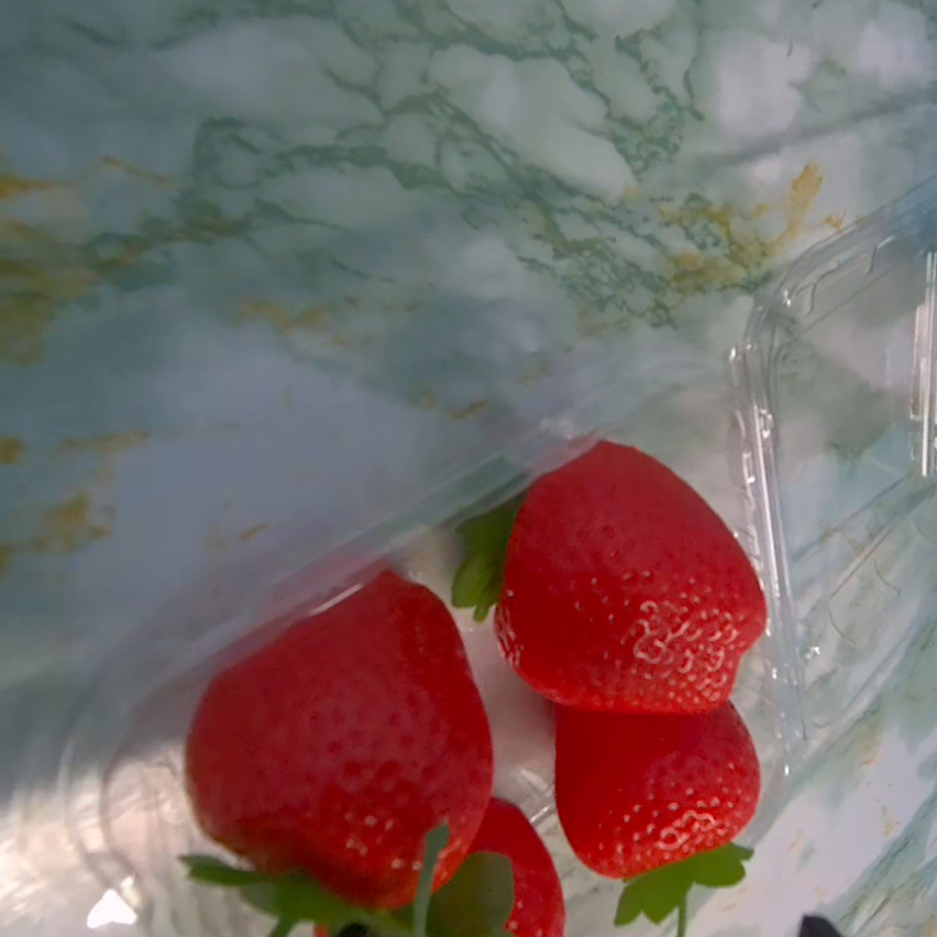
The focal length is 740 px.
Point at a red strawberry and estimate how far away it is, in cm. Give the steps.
Pixel: (337, 737)
Edge pixels: (278, 637), (417, 873)
Span in pixels = √((417 - 278)² + (873 - 637)²) = 274 px
Actual span ≈ 3.5 cm
Distance = focal length × actual span / span in pixels = 740 × 3.5 / 274 = 9.5 cm
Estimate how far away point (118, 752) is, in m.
0.102
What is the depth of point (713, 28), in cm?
12.9
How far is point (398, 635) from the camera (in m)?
0.105
